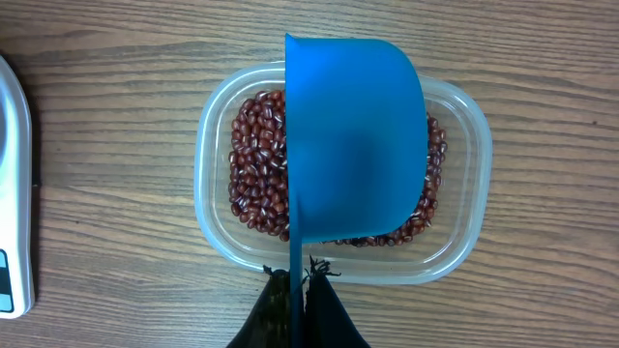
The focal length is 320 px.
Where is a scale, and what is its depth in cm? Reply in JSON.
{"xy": [15, 130], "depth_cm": 21.8}
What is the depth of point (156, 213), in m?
0.246
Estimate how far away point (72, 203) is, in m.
0.246
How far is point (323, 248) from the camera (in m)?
0.200
